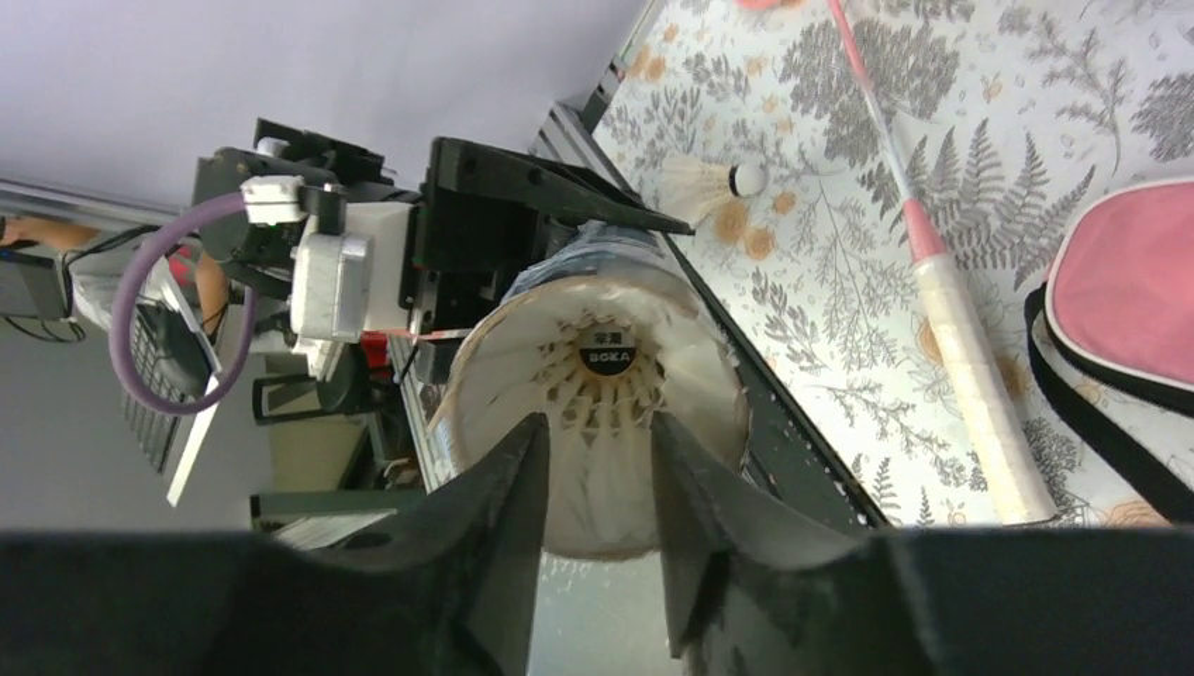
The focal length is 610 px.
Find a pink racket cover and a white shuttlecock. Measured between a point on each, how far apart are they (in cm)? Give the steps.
Pink racket cover: pixel (1121, 278), depth: about 31.0 cm
White shuttlecock: pixel (703, 186), depth: about 52.7 cm
Offset in the image plane: about 20.8 cm
Depth offset = 52.7 - 31.0 = 21.7 cm
Total distance = sqrt(offset in the image plane^2 + depth offset^2) = sqrt(20.8^2 + 21.7^2) = 30.1 cm
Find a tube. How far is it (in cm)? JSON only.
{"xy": [221, 204], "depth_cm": 25.1}
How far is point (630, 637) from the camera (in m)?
0.581
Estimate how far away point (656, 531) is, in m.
0.142
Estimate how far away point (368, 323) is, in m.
0.280
